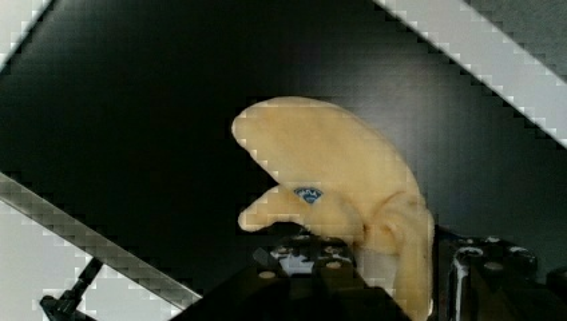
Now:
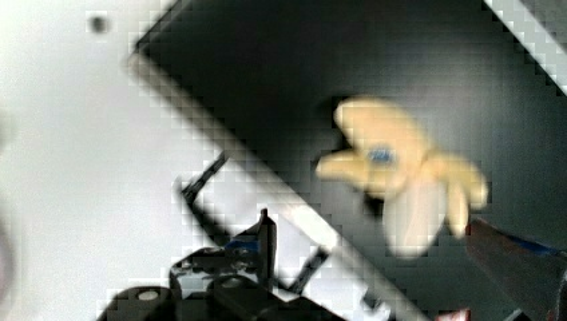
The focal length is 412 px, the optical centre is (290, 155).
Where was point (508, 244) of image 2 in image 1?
on the gripper
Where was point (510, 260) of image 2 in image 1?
on the gripper
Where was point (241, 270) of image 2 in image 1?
on the gripper
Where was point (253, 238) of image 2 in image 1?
on the gripper
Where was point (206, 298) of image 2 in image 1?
on the gripper
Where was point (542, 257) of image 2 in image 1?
on the gripper
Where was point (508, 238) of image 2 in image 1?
on the gripper
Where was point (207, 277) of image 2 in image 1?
on the gripper
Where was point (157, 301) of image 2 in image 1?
on the gripper
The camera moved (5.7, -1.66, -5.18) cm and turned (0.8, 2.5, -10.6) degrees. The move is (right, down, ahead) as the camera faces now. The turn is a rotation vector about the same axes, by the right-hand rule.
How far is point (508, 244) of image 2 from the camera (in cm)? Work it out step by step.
In image 1: it moves with the camera, so can't triangulate
Depth ~ 14.3 cm
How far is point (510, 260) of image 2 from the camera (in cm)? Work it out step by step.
In image 1: it moves with the camera, so can't triangulate
Depth ~ 14.1 cm
